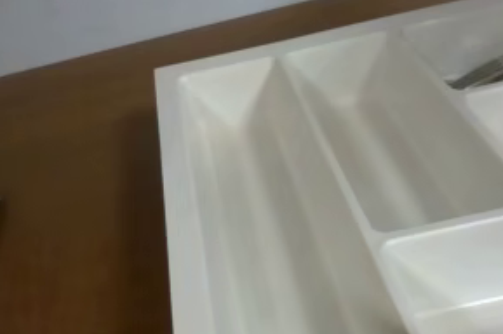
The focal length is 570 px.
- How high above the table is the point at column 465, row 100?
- It's 1.7 inches up.
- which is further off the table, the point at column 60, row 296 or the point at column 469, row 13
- It's the point at column 469, row 13.
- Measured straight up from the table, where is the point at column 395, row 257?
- It's 1.3 inches up.
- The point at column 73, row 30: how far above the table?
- Its height is 0.9 inches.
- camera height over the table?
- The camera is at 9.2 inches.
